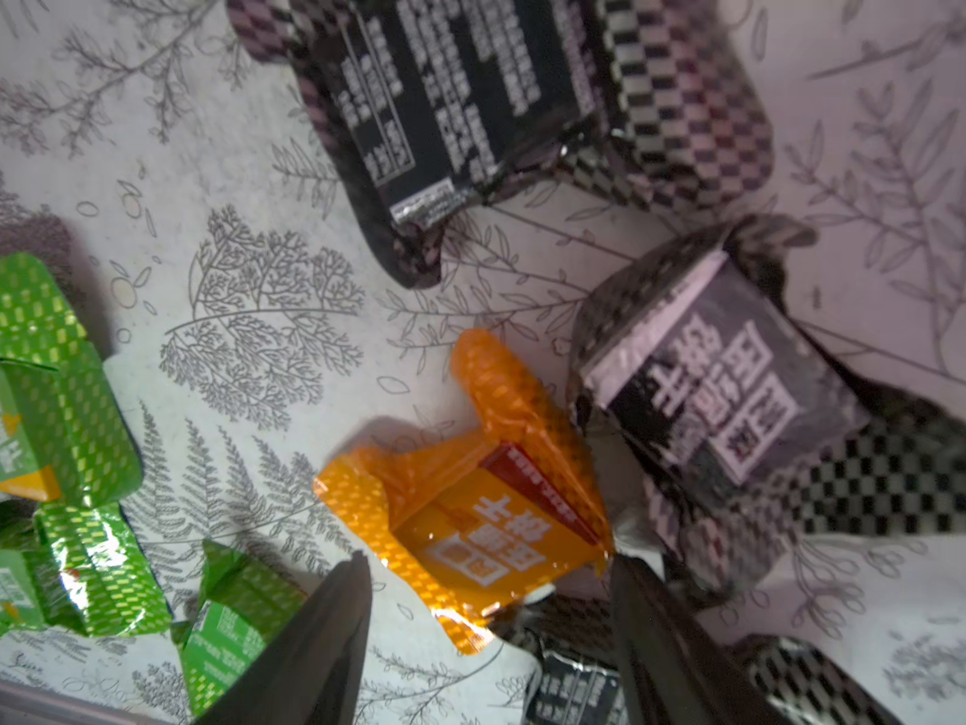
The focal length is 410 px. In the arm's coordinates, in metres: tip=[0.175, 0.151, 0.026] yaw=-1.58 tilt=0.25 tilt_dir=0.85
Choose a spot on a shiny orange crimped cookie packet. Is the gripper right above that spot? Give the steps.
Shiny orange crimped cookie packet: at (479, 515)
Going straight down, the gripper lands at: (492, 567)
Error right in the picture ~ -0.003 m
Error up in the picture ~ 0.015 m
Picture right, in the arm's axes = (cos(yaw), sin(yaw)) = (cos(-1.58), sin(-1.58)) = (-0.009, -1.000)
Picture up, in the arm's axes = (-sin(yaw), cos(yaw)) = (1.000, -0.009)
Move = error right * picture right + error up * picture up = -0.003 * (-0.009, -1.000) + 0.015 * (1.000, -0.009) = (0.015, 0.003) m
Target = tip + move = (0.175, 0.151) + (0.015, 0.003) = (0.190, 0.154) m
Length of the move = sqrt(0.015**2 + 0.003**2) = 0.015 m
Lined up (within 0.02 m)? 0.015 < 0.02, so yes
